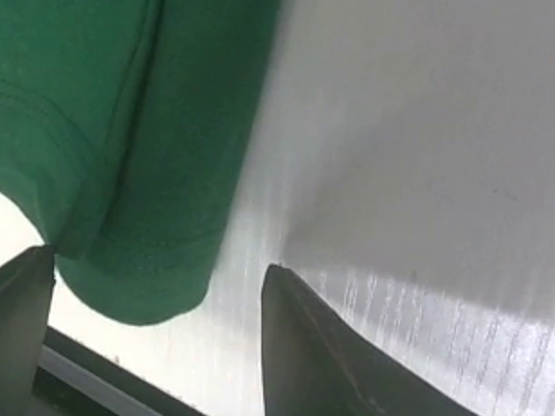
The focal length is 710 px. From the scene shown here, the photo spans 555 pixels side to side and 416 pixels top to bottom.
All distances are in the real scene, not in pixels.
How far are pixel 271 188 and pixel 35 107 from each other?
60 mm

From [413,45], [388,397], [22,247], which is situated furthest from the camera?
[22,247]

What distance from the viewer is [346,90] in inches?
5.66

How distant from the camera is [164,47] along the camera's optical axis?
140 mm

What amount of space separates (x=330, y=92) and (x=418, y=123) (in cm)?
1.8

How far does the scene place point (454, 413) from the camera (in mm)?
84

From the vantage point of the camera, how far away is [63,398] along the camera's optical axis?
9.87 inches

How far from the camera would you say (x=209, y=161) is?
6.01 inches

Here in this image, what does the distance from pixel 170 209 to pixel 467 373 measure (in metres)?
0.075

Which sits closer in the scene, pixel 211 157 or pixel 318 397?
pixel 318 397

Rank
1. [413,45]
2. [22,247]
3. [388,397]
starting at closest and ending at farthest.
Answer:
[388,397]
[413,45]
[22,247]

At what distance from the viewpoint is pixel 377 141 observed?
14.6 centimetres

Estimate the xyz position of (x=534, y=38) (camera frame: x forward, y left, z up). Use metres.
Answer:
(0.123, -0.043, 0.028)

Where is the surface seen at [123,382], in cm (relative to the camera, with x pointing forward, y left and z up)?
(23.3, 4.9, -5.7)

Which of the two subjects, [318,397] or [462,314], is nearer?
[318,397]

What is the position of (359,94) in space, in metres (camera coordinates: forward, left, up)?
(0.143, -0.017, 0.022)

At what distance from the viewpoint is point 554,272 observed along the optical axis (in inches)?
5.68

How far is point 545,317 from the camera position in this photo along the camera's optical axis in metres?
0.150

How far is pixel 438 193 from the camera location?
0.480 ft

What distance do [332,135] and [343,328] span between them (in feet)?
0.168

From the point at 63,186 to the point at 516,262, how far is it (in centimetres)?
10.0
